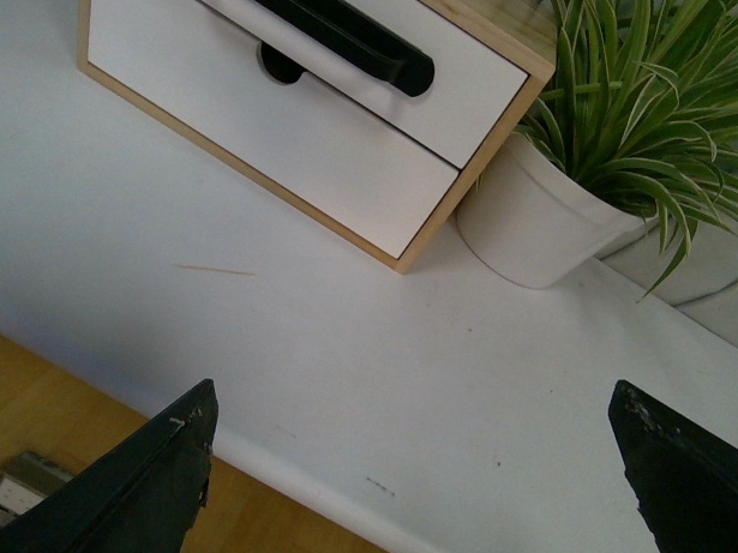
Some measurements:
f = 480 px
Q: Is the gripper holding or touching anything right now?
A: No, its fingers are open and there is nothing between them.
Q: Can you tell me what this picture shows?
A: A robot gripper's two dark fingers hover over a white tabletop with a small white-fronted wooden drawer unit and a leafy green plant in a white pot.
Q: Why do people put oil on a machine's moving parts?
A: Oil reduces friction, so the parts move smoothly and wear out more slowly.
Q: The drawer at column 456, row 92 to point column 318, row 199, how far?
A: Approximately 6.0 inches
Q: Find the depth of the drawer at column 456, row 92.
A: Approximately 12.9 inches
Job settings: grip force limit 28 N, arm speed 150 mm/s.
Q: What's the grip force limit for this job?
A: 28 N
